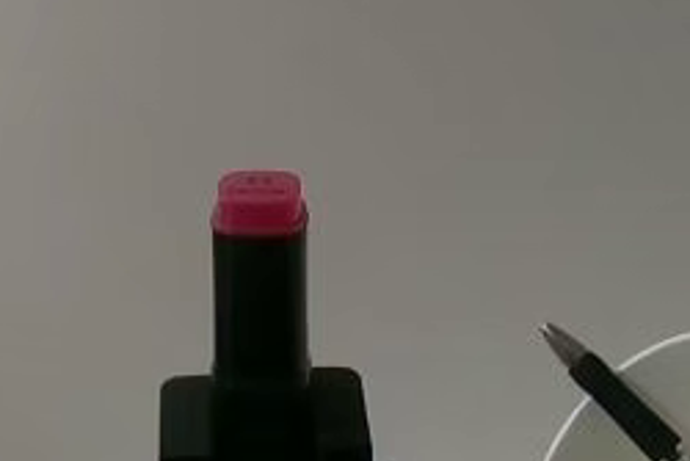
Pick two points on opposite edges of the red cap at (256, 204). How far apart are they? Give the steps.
Real size ≈ 1.2 cm
Edge pixels: (216, 204), (302, 204)
Size in the image = 302 − 216 = 86 px
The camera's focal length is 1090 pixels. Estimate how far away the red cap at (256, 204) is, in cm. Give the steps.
Distance = focal length × real size ÷ size in the image = 1090 × 1.2 ÷ 86 = 15.2 cm
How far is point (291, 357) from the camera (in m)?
0.16
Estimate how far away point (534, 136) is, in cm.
46.0
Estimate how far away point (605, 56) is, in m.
0.43
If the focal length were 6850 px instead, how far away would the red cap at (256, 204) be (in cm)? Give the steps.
Distance = focal length × real size ÷ size in the image = 6850 × 1.2 ÷ 86 = 95.6 cm
